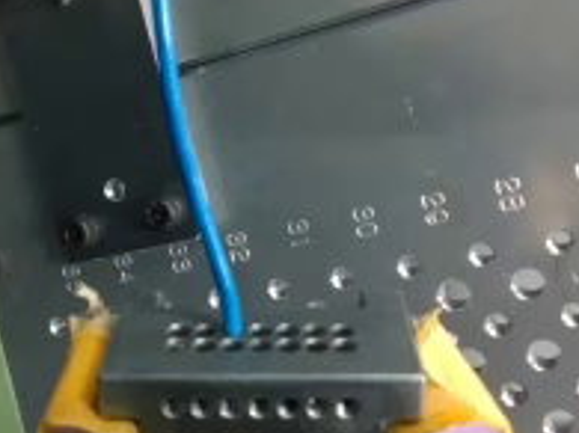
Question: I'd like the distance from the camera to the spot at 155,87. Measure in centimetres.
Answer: About 26.2 cm.

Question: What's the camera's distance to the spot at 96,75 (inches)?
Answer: About 10.5 in.

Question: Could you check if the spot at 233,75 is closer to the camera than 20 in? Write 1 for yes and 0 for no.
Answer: 1

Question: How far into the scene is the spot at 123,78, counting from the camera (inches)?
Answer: About 10.4 in.

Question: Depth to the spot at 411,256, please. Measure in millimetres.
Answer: About 252 mm.

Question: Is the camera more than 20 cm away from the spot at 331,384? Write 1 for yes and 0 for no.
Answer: 0

